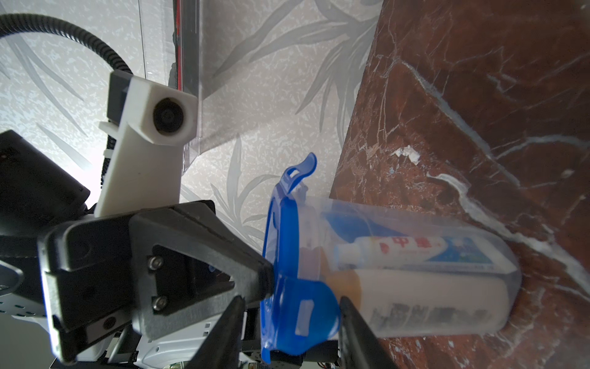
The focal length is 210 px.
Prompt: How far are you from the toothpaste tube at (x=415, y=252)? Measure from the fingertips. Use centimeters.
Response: About 7.5 cm.

